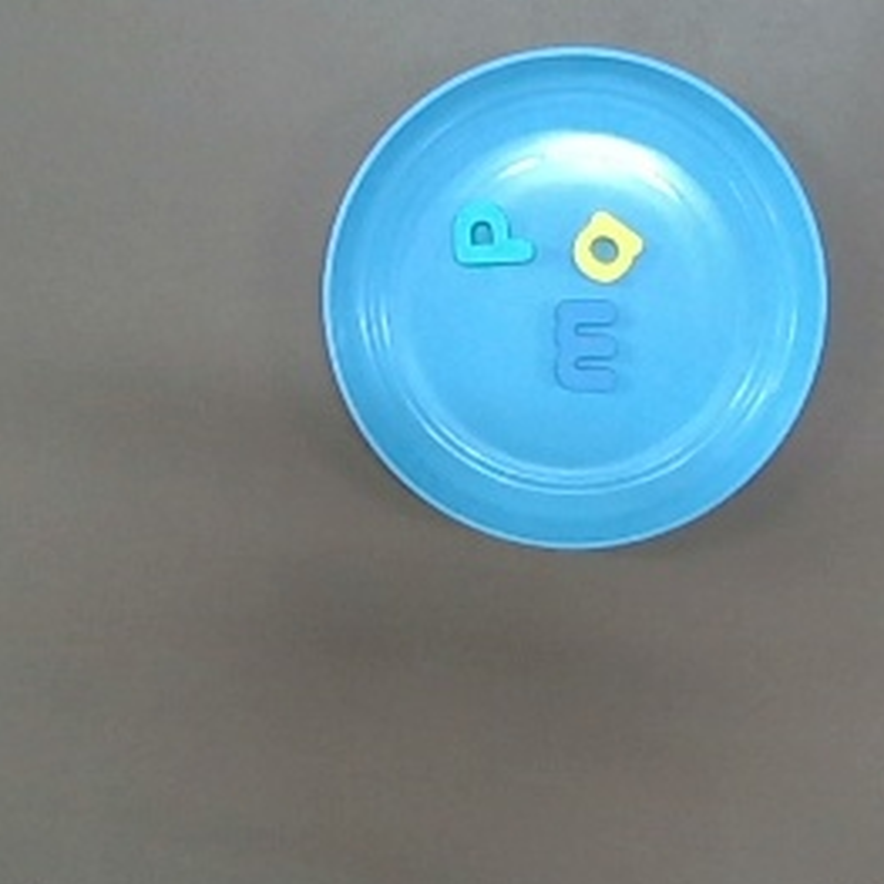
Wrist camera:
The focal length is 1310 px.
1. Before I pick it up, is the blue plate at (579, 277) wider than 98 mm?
Yes.
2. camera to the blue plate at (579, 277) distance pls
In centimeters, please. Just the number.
53.0
